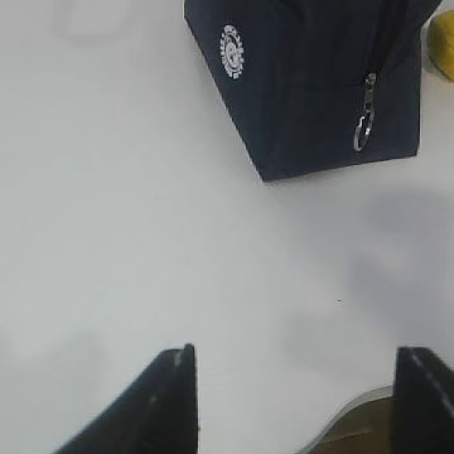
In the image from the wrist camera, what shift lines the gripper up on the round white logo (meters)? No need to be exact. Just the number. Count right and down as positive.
-0.04, -0.04
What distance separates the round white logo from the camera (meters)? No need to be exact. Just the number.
0.40
